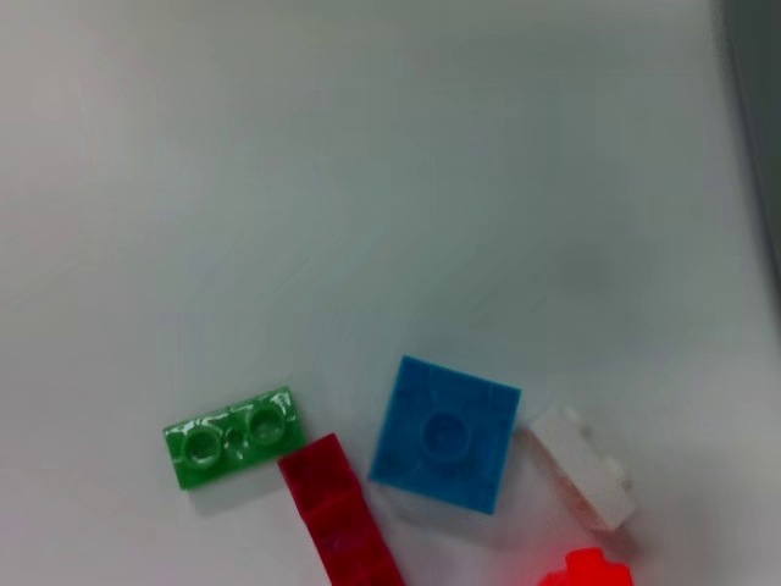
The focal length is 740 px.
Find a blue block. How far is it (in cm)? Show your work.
Pixel: (446, 431)
Opposite edges: (384, 417), (507, 453)
Apparent span = sqrt((507 - 384)^2 + (453 - 417)^2) = 128 px
Physical span: about 3.2 cm
Depth = focal length * physical span / apparent span = 740 * 3.2 / 128 = 18.5 cm
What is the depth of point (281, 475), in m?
0.185
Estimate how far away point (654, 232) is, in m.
0.215
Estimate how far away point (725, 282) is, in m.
0.214
